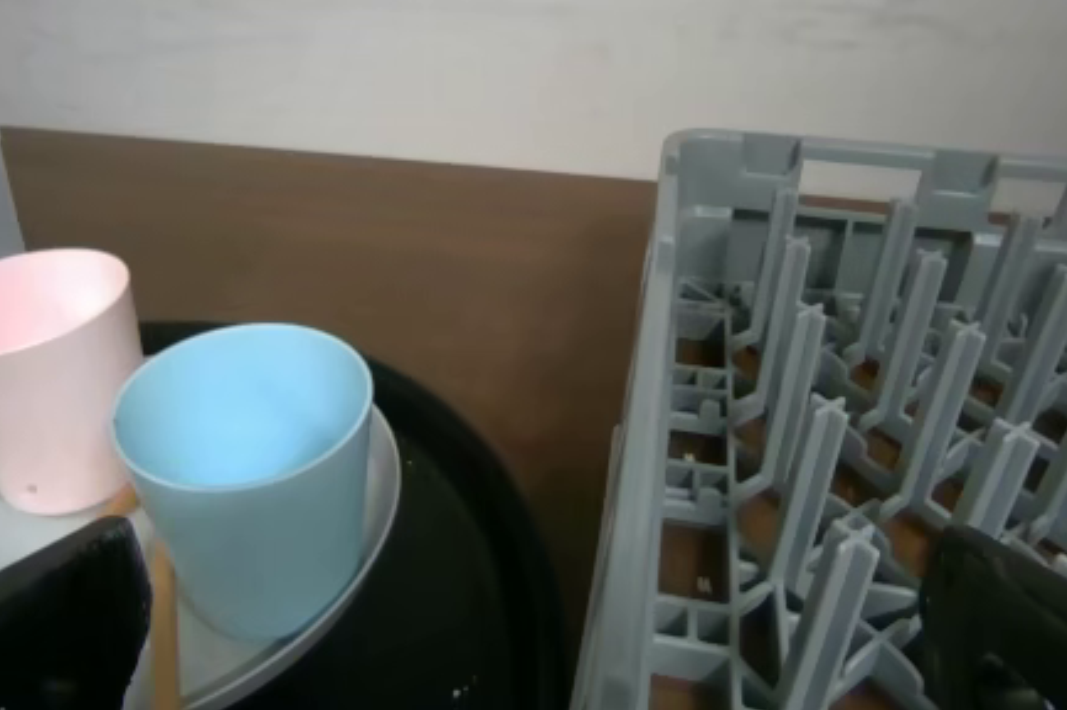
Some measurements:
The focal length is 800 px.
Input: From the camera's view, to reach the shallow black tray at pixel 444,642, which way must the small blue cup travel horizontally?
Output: right
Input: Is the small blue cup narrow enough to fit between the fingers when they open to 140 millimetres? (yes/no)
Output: Yes.
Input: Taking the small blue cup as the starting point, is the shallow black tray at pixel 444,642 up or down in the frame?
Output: down
